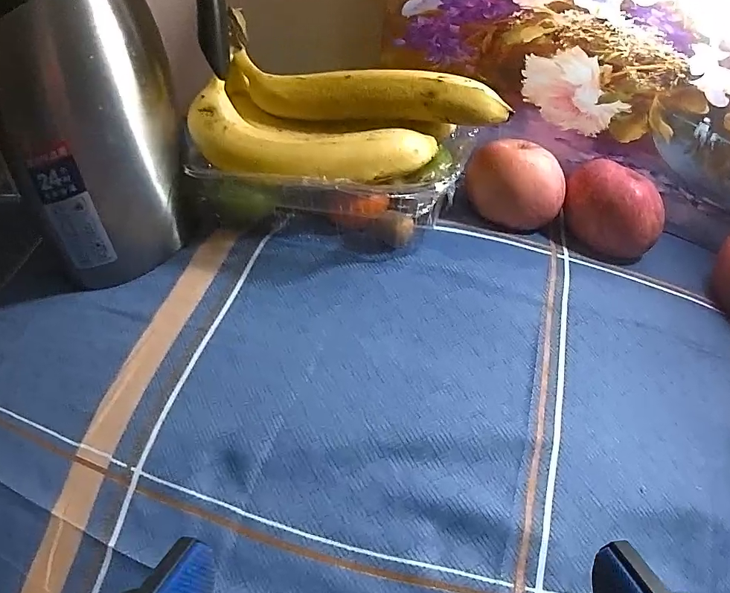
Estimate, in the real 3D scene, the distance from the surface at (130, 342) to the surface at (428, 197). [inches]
8 inches
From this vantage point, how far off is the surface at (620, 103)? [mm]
302 millimetres
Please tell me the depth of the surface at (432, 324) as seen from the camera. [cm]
26 centimetres
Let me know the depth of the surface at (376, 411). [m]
0.22 metres
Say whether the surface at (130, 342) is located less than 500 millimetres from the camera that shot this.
yes
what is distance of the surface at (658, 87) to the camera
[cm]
28 centimetres
